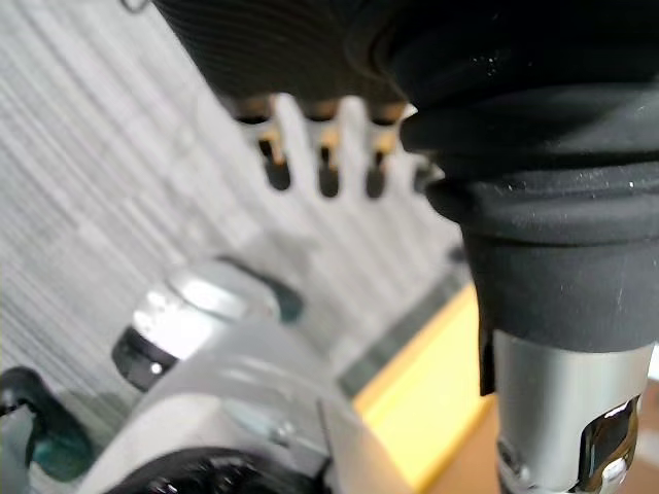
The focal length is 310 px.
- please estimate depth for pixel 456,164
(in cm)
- 7.0 centimetres
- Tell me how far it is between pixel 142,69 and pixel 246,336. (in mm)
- 518 millimetres
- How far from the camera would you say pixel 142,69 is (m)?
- 0.489 metres
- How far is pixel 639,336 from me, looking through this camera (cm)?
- 7.2 centimetres
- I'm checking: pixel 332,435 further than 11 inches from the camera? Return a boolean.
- false
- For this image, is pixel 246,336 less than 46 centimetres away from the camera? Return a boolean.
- true
